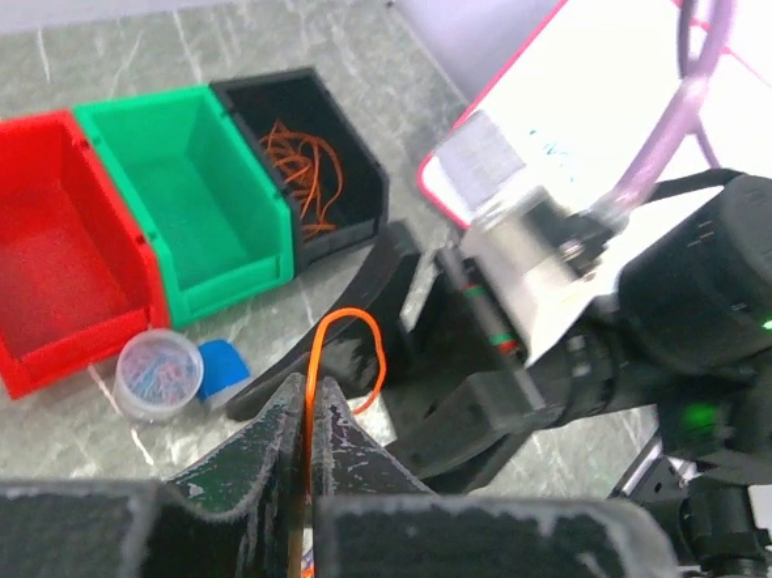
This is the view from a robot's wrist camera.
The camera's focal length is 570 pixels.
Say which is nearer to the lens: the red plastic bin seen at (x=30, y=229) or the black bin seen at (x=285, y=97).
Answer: The red plastic bin
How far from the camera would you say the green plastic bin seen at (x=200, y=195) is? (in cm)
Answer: Roughly 53.5 centimeters
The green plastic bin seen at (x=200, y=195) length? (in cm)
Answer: Roughly 18.5 centimeters
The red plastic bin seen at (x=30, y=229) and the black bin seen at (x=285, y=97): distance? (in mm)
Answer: Roughly 268 millimeters
